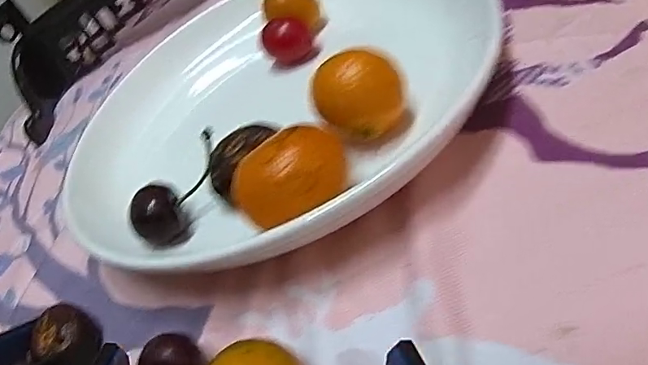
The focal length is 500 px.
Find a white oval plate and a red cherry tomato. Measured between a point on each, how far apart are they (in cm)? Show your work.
White oval plate: at (419, 6), depth ≈ 25.8 cm
Red cherry tomato: at (289, 39), depth ≈ 28.0 cm
Difference in the image plane ≈ 7.7 cm
Depth difference = 28.0 − 25.8 = 2.2 cm
Distance = √(difference in the image plane² + depth difference²) = √(7.7² + 2.2²) = 8.0 cm
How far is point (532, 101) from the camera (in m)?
0.192
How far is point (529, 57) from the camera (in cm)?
20.7
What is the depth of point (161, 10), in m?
0.472
